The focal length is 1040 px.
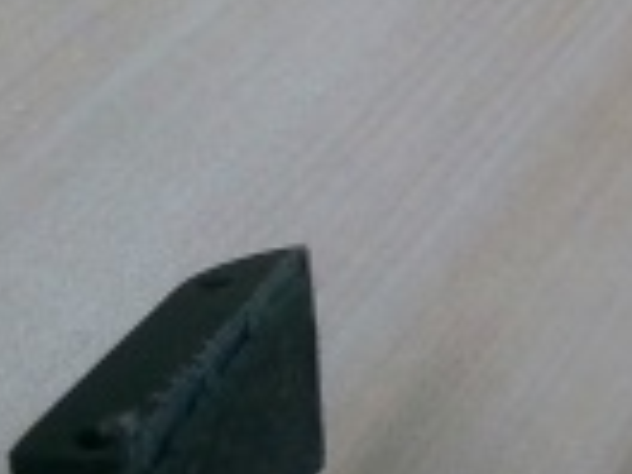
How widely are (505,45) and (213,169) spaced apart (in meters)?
0.047

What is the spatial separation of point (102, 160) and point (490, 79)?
5.3cm

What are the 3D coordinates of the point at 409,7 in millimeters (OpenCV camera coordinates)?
(14, -34, 156)

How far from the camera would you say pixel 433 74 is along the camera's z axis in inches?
5.95

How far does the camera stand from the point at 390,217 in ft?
0.459

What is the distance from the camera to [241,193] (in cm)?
14.1

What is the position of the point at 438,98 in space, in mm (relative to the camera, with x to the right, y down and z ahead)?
(18, -20, 149)

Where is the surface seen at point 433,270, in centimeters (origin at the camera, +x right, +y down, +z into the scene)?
(1.5, 0.4, 13.6)

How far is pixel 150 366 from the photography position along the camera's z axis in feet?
0.258

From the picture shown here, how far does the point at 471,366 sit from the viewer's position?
13.1 centimetres

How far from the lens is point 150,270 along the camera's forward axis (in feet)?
0.444

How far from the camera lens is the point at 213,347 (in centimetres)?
8.1

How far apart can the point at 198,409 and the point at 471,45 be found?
9.2 centimetres

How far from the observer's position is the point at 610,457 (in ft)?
0.412

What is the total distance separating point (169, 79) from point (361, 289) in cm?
3.9

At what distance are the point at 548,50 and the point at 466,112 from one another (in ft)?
0.058

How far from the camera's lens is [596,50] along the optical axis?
0.154m
